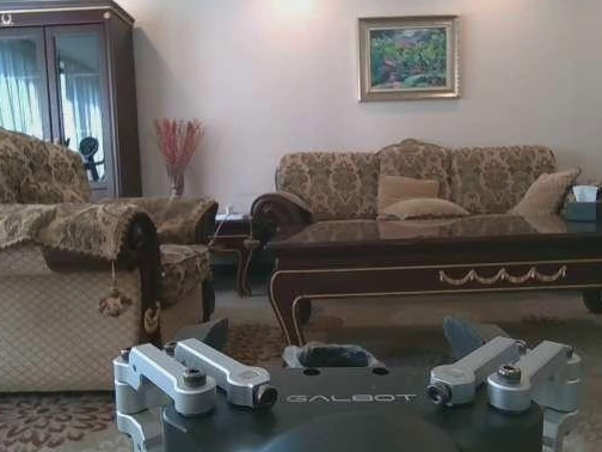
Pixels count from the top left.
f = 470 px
closer: the point at x=111, y=191 or the point at x=192, y=273:
The point at x=192, y=273.
farther target (the point at x=493, y=289, the point at x=441, y=75):
The point at x=441, y=75.
depth to the point at x=243, y=135:
3.83 m.
the point at x=477, y=213 distance from lens:
3.38 m.
the point at x=465, y=23 distance from lens:
3.68 m.
